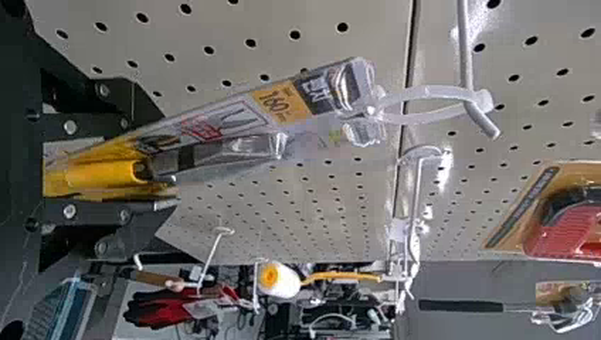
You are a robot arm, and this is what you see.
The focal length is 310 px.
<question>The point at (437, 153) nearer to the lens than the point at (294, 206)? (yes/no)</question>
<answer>Yes.</answer>
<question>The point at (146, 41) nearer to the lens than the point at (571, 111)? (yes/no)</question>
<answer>Yes.</answer>
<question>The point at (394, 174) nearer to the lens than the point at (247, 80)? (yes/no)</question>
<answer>No.</answer>
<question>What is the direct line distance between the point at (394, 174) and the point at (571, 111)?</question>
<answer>About 0.152 m.</answer>
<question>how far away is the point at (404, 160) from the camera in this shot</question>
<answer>About 0.301 m.</answer>
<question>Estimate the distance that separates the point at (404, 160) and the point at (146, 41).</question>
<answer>About 0.239 m.</answer>
